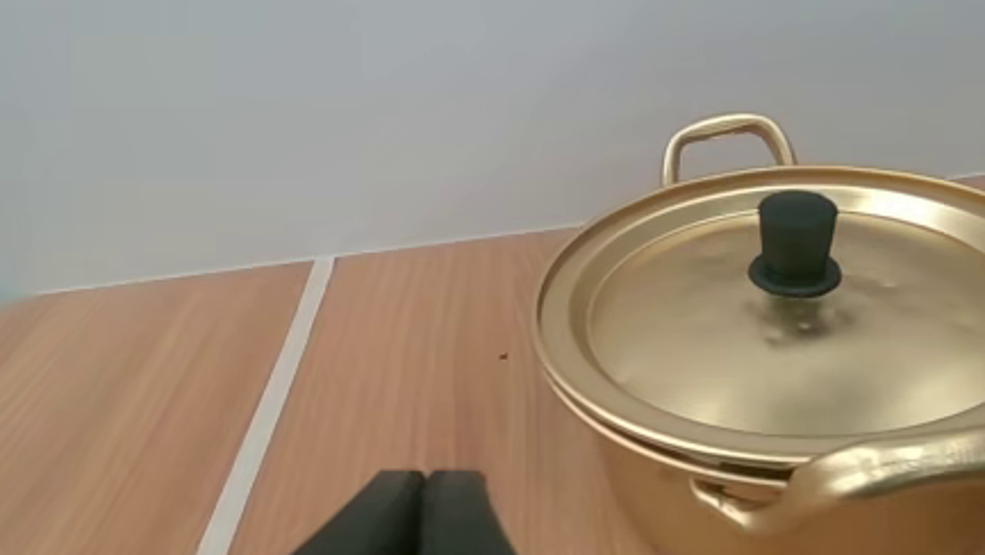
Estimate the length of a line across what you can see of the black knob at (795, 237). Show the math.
True span ≈ 3.1 cm
Endpoints: (795, 192), (795, 296)
Span in pixels = 296 − 192 = 104 px
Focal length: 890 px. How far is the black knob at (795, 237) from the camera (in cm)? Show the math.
Depth = focal length × true span / span in pixels = 890 × 3.1 / 104 = 26.5 cm
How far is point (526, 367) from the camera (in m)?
0.389
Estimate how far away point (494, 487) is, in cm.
32.7
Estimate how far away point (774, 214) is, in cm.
26.2
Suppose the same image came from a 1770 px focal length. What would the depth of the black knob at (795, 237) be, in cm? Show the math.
Depth = focal length × true span / span in pixels = 1770 × 3.1 / 104 = 52.8 cm
